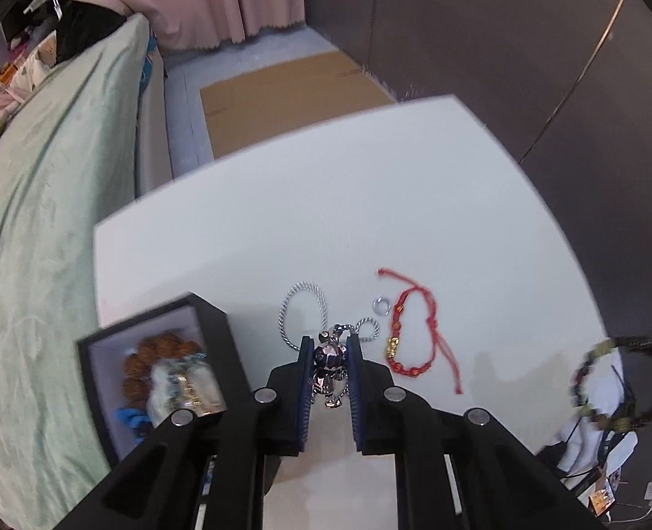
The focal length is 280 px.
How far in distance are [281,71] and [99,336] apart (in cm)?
123.3

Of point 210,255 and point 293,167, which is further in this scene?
point 293,167

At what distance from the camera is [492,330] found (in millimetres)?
181

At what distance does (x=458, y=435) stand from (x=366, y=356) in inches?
4.72

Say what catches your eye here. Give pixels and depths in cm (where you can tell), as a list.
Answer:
- black jewelry box (168, 368): 15.4 cm
- red string bracelet (413, 337)
- silver bear-shaped pendant (328, 365): 12.2 cm
- white table (375, 198): 22.1 cm
- dark wall (532, 54)
- small silver ring (380, 306)

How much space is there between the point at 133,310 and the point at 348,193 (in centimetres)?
20.6

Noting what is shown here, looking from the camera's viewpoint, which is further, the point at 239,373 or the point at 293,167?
the point at 293,167

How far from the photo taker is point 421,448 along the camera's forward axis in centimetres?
5.3

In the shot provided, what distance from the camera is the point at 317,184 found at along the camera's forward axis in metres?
0.23

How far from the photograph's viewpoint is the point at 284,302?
0.630ft

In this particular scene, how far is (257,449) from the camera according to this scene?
56mm

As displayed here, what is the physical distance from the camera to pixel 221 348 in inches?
5.77

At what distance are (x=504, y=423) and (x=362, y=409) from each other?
0.17m

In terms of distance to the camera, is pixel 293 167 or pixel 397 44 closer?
pixel 293 167

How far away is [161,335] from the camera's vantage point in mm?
161

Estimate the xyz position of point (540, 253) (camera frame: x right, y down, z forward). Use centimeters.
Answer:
(19.9, -1.2, 20.1)

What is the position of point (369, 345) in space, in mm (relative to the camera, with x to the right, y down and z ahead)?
(29, 55, 181)

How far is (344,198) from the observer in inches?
8.69
